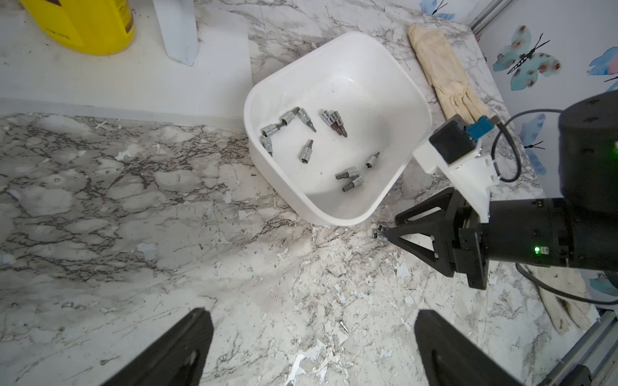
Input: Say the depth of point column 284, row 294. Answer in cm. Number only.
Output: 23.0
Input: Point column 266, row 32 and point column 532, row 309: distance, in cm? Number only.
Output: 61.2
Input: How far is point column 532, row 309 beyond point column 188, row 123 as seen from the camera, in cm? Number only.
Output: 13.7
